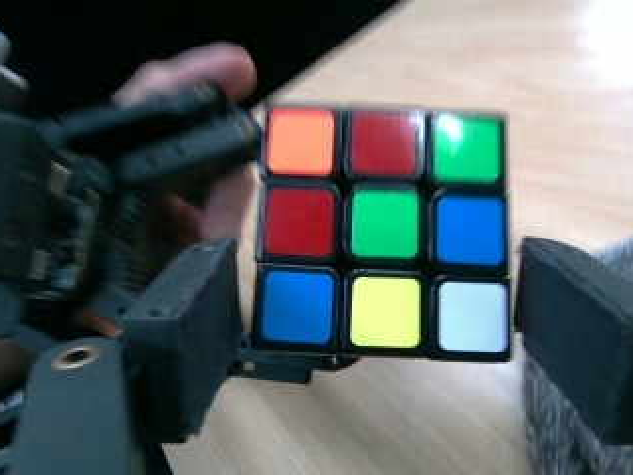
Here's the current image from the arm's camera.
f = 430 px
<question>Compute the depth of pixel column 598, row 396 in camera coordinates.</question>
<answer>6.9 cm</answer>
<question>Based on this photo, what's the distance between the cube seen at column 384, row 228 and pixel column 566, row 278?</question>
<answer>4.7 cm</answer>
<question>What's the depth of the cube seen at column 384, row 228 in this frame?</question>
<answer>11.2 cm</answer>
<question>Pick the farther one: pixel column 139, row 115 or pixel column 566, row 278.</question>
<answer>pixel column 139, row 115</answer>
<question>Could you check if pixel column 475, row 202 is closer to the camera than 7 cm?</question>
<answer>nope</answer>
